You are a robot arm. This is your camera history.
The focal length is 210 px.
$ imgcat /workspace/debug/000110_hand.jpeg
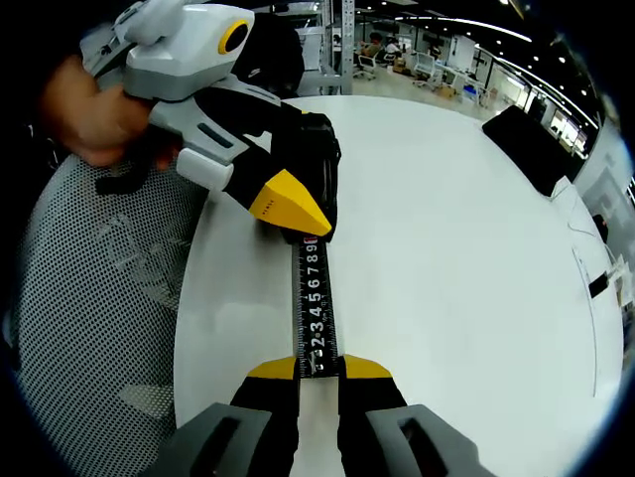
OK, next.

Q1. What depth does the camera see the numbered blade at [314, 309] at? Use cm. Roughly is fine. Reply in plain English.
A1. Judging by eye, the numbered blade at [314, 309] is 13 centimeters from the camera.

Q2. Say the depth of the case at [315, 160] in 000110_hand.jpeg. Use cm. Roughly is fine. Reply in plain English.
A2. The case at [315, 160] in 000110_hand.jpeg appears at a camera distance of 12 centimeters.

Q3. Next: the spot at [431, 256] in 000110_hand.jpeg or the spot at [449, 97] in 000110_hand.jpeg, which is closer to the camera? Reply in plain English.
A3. Comparing the spot at [431, 256] in 000110_hand.jpeg with the spot at [449, 97] in 000110_hand.jpeg, the nearer to the camera is the spot at [431, 256] in 000110_hand.jpeg.

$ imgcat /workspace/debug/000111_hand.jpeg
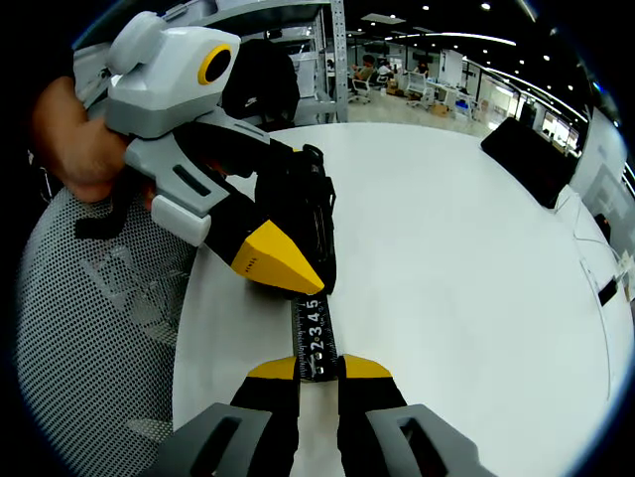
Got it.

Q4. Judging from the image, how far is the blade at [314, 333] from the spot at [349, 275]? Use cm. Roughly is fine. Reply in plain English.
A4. The 3D distance between the blade at [314, 333] and the spot at [349, 275] comes to 6 centimeters.

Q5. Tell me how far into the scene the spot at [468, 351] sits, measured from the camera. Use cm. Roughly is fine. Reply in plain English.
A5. The scene depth at the spot at [468, 351] is 12 centimeters.

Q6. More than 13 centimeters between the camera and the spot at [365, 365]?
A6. nope

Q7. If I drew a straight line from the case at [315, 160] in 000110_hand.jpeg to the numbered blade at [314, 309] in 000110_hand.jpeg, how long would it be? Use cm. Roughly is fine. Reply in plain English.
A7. The straight-line distance between the case at [315, 160] in 000110_hand.jpeg and the numbered blade at [314, 309] in 000110_hand.jpeg is 9 centimeters.

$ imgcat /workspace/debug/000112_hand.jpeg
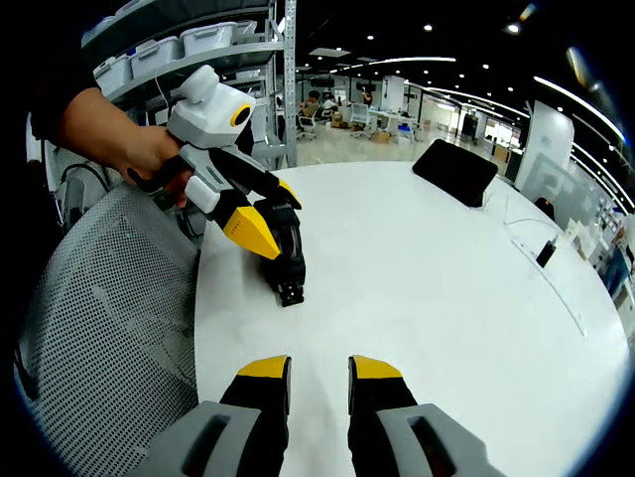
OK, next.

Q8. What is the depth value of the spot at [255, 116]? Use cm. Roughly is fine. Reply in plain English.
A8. The distance from the camera to the spot at [255, 116] is 91 centimeters.

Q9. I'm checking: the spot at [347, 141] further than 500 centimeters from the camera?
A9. nope

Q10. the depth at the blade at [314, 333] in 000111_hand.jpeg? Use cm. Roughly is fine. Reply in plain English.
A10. Measured from the camera, the blade at [314, 333] in 000111_hand.jpeg is 12 centimeters away.

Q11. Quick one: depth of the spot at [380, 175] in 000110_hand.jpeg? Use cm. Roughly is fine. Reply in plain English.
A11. The spot at [380, 175] in 000110_hand.jpeg lies at roughly 22 centimeters from the camera.

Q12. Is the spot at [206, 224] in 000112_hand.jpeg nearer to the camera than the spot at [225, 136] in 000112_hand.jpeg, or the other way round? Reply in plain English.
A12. The nearer to the camera, of the spot at [225, 136] in 000112_hand.jpeg and the spot at [206, 224] in 000112_hand.jpeg, is the spot at [225, 136] in 000112_hand.jpeg.

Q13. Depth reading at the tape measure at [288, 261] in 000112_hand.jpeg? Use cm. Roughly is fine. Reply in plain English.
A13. The tape measure at [288, 261] in 000112_hand.jpeg appears at a camera distance of 21 centimeters.

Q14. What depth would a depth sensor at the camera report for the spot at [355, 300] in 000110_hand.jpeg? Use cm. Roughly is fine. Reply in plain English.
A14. Looking through the camera, the spot at [355, 300] in 000110_hand.jpeg is about 15 centimeters away.

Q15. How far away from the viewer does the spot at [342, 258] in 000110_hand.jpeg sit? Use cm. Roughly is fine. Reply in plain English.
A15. Judging by eye, the spot at [342, 258] in 000110_hand.jpeg is 17 centimeters from the camera.

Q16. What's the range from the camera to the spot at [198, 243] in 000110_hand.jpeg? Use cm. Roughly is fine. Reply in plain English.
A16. Relative to the camera, the spot at [198, 243] in 000110_hand.jpeg sits at a depth of 18 centimeters.

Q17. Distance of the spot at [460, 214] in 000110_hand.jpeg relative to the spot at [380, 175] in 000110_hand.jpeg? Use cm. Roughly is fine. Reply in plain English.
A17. The distance from the spot at [380, 175] in 000110_hand.jpeg to the spot at [460, 214] in 000110_hand.jpeg is 10 centimeters.

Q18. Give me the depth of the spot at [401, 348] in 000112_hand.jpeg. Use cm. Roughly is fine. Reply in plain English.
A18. The spot at [401, 348] in 000112_hand.jpeg has a depth from the camera of 18 centimeters.

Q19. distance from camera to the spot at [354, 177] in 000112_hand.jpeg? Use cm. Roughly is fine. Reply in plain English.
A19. From where the picture was taken, the spot at [354, 177] in 000112_hand.jpeg is about 48 centimeters away.

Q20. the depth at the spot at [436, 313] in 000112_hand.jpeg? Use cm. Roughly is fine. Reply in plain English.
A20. Looking through the camera, the spot at [436, 313] in 000112_hand.jpeg is about 21 centimeters away.

